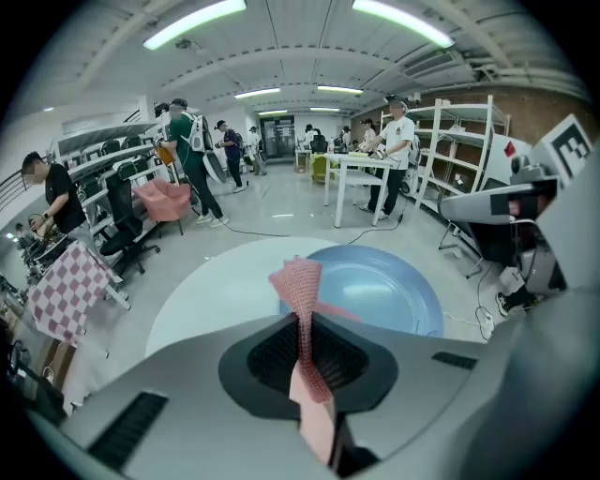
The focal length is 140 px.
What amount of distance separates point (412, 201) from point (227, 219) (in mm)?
3475

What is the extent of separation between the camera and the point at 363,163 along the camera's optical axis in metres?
1.231

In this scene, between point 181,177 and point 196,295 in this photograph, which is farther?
point 181,177

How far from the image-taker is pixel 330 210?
2.062 m

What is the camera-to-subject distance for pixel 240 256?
33.4cm

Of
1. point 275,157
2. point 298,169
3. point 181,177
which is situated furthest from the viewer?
point 275,157

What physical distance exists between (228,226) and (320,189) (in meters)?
1.986

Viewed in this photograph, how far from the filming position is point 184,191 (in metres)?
1.743

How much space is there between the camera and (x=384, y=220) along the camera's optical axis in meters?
1.816

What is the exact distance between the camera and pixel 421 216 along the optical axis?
197.0 centimetres

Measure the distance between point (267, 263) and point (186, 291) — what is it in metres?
0.194

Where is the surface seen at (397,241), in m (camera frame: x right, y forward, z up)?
(1.072, 1.445, 0.009)

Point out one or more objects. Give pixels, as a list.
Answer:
- blue plate (384, 291)
- cloth (301, 280)

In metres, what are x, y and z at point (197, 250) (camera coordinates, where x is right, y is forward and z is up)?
(-1.174, 1.370, -0.096)

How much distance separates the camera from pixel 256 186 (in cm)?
329.3

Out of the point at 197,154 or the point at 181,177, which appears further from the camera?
the point at 181,177

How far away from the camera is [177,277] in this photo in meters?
1.071

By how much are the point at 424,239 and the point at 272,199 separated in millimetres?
2431
